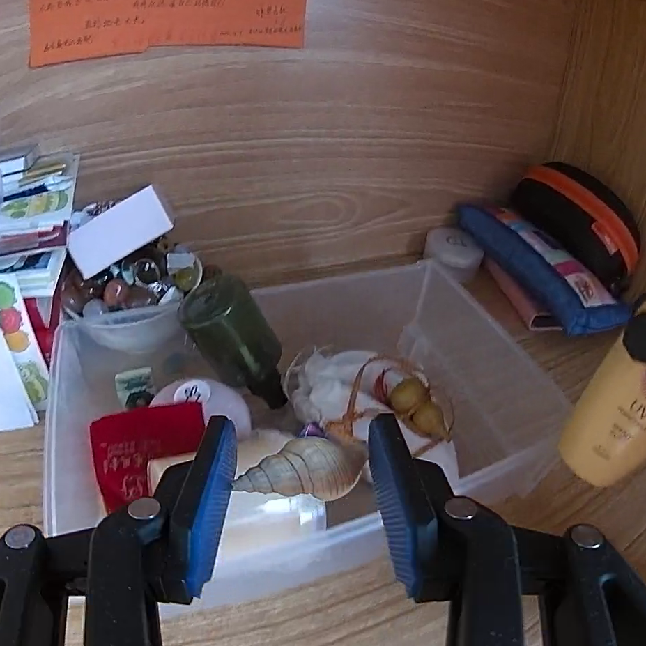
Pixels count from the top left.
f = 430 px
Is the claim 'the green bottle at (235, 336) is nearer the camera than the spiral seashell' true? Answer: no
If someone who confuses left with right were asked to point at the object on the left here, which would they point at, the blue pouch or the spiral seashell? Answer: the blue pouch
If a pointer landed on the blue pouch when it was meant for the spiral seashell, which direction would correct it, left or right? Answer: left
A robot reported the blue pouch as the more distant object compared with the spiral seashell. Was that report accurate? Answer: yes
